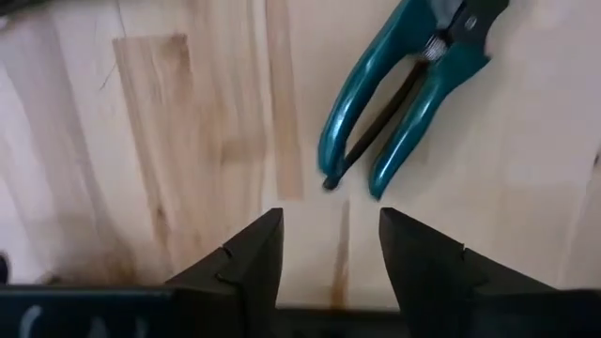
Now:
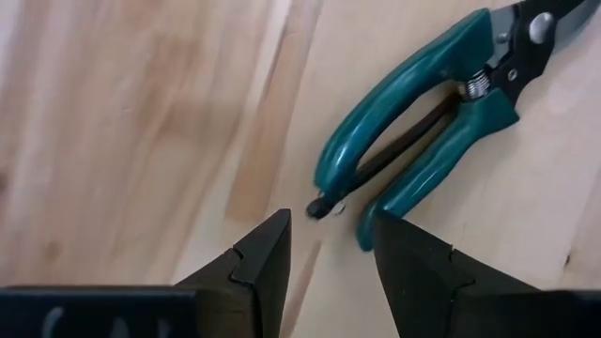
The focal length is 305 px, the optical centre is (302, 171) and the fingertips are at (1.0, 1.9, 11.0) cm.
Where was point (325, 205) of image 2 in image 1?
[333, 180]
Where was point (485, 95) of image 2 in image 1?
[444, 54]
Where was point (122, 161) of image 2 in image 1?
[209, 186]
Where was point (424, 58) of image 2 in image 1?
[377, 49]
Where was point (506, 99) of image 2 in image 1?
[467, 48]
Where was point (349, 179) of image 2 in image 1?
[344, 159]
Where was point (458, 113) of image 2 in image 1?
[428, 74]
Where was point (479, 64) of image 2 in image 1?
[428, 32]
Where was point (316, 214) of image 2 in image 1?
[330, 187]
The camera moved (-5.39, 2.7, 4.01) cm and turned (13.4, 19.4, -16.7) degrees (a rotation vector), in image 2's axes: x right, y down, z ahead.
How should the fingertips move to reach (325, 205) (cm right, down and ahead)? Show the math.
Match in image 1: (333, 180)
Lens distortion: small
Without the rotation = (333, 180) rotated by (-13.4, -19.4, 16.7) degrees = (213, 248)
Disparity in x = 213 − 325 = -112 px
Pixels from centre = 213 − 302 = -89 px
Depth = (focal length × move right − pixels from centre × move ahead) / disparity = (305 × (-5.39) − (-89) × 4.01) / (-112) = (-1643.95 − (-356.89)) / (-112) = -1287.06 / (-112) = 11.5 cm
Right of the camera = (x − centre x) × depth / focal length = (325 − 302) × 11.5 / 305 = 0.9 cm
Down from the camera = (y − centre y) × depth / focal length = (205 − 171) × 11.5 / 305 = 1.3 cm
From the fingertips = (right, down, depth) − fingertips = (0.9, 1.3, 11.5) − (1.0, 1.9, 11.0) = (-0.1, -0.6, 0.5) cm
Would the fingertips close on that exact spot? maybe
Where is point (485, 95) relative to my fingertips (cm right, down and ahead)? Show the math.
Match in image 1: (444, 54)
Lens distortion: small
Without the rotation = (444, 54) rotated by (-13.4, -19.4, 16.7) degrees = (343, 162)
Disparity in x = 343 − 485 = -142 px
Pixels from centre = 343 − 302 = 41 px
Depth = (focal length × move right − pixels from centre × move ahead) / disparity = (305 × (-5.39) − 41 × 4.01) / (-142) = (-1643.95 − 164.41) / (-142) = -1808.36 / (-142) = 12.7 cm
Right of the camera = (x − centre x) × depth / focal length = (485 − 302) × 12.7 / 305 = 7.6 cm
Down from the camera = (y − centre y) × depth / focal length = (95 − 171) × 12.7 / 305 = -3.2 cm
From the fingertips = (right, down, depth) − fingertips = (7.6, -3.2, 12.7) − (1.0, 1.9, 11.0) = (6.6, -5.1, 1.7) cm
Would the fingertips close on that exact spot? no
